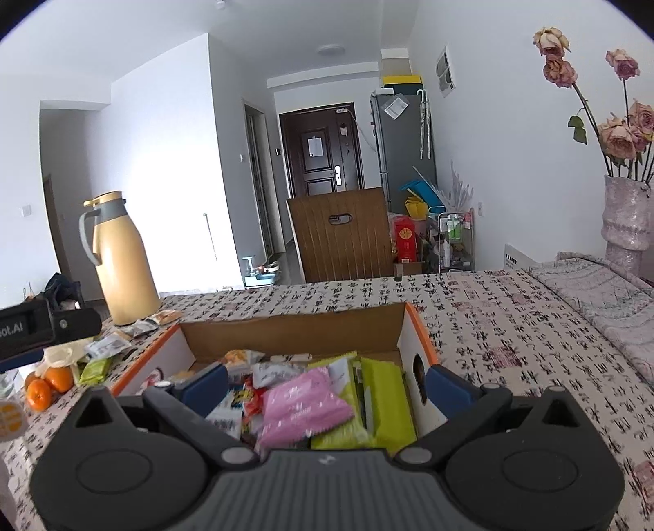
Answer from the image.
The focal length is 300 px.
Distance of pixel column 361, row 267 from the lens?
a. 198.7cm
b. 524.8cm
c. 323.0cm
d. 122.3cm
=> d.
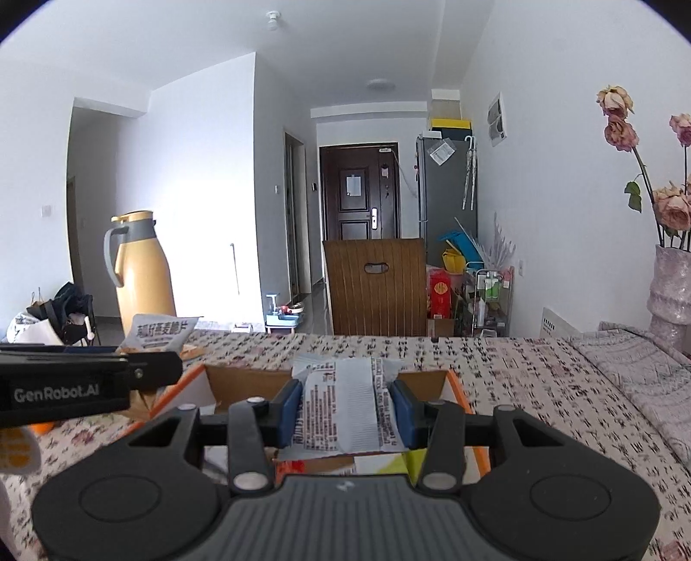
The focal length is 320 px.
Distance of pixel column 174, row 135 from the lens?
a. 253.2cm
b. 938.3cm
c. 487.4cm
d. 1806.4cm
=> a.
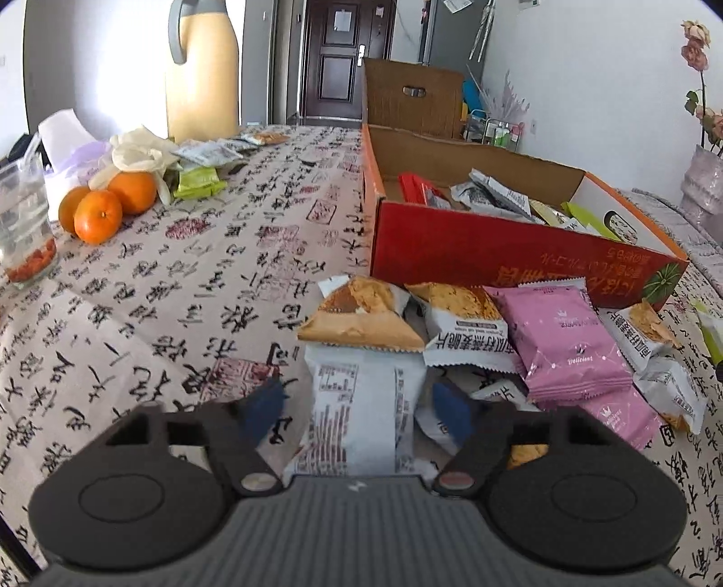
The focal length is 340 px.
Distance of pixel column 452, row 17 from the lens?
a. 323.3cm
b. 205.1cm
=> b.
